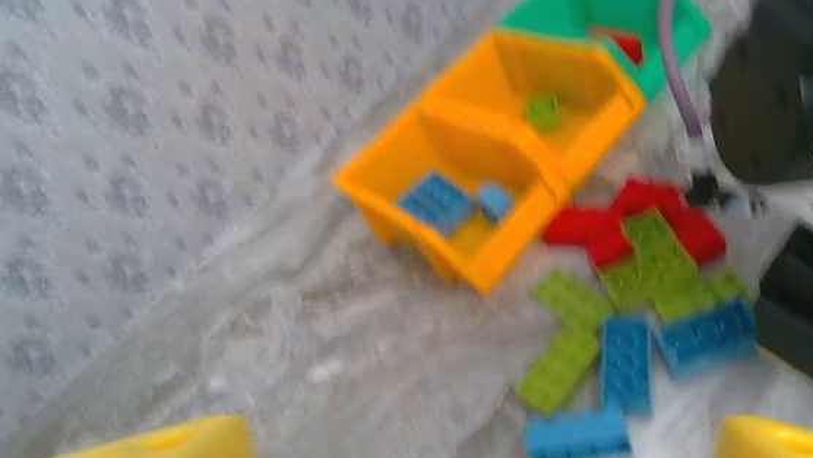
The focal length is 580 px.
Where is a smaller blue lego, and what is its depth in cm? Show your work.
Position in the image: (566, 439)
Edges: (527, 445), (626, 428)
Apparent size = √((626 - 527)² + (445 - 428)²) = 100 px
Physical size ≈ 6.2 cm
Distance from the camera = focal length · physical size / apparent size = 580 · 6.2 / 100 = 36.0 cm
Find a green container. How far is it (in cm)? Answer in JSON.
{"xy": [576, 0], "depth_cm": 64.6}
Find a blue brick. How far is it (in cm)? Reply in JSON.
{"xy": [436, 201], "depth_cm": 53.5}
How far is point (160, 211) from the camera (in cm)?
61.4
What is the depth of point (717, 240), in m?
0.426
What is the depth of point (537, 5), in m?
0.623
